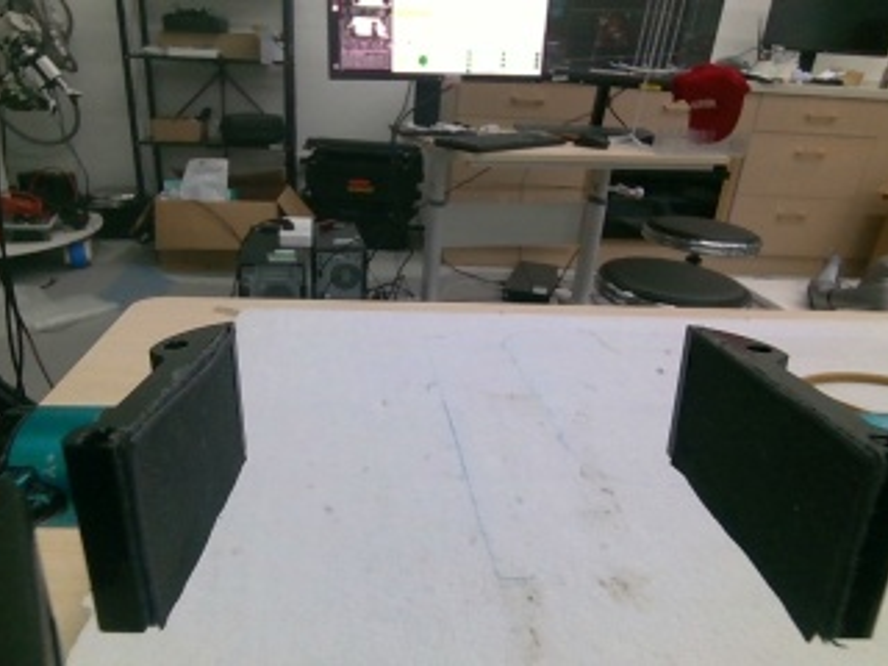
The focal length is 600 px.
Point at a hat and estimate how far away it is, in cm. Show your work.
Pixel: (711, 90)
Edge pixels: (699, 67), (731, 132)
Span in pixels = sqrt((731 - 699)^2 + (132 - 67)^2) = 72 px
True span ≈ 19.3 cm
Depth = focal length * true span / span in pixels = 600 * 19.3 / 72 = 160.8 cm
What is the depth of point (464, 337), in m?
0.409
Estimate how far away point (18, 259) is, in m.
2.469
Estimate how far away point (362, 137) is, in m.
3.028
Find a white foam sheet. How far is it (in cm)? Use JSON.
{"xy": [467, 523], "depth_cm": 24.1}
